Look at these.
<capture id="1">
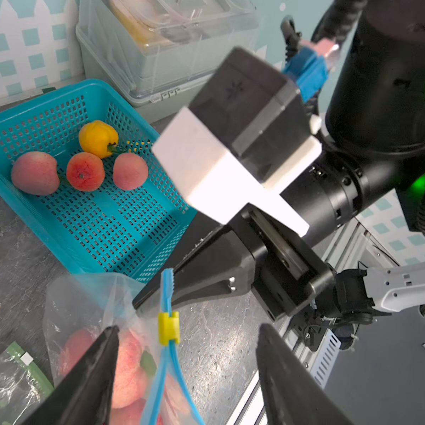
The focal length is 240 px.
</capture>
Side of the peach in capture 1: left.
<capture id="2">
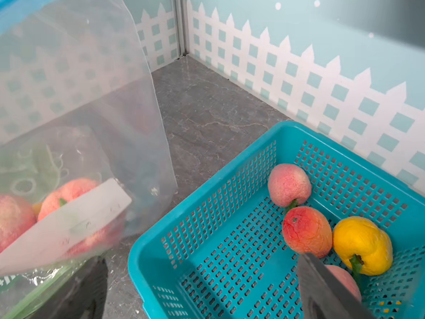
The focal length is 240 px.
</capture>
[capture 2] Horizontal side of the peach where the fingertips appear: left
